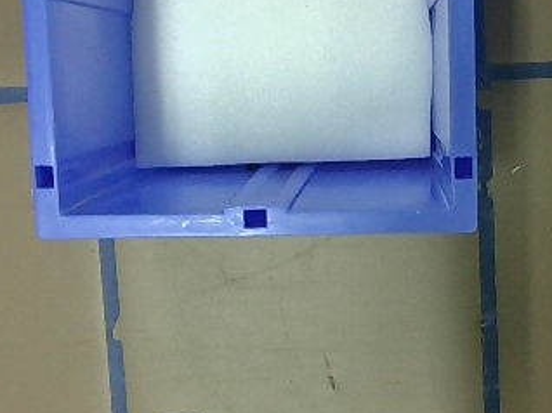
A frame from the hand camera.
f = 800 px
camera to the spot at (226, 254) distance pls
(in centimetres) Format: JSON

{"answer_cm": 52.2}

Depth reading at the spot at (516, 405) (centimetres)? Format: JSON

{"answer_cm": 51.2}

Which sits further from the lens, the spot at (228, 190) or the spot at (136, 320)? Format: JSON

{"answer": "spot at (136, 320)"}

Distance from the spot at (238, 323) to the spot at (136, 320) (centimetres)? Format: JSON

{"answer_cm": 6.6}

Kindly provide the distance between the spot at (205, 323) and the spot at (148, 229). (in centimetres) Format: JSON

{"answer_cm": 15.9}

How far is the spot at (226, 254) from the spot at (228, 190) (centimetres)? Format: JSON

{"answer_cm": 9.3}

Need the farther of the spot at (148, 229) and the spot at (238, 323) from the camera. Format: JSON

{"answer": "spot at (238, 323)"}

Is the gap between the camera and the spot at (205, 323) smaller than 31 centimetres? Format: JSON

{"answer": false}

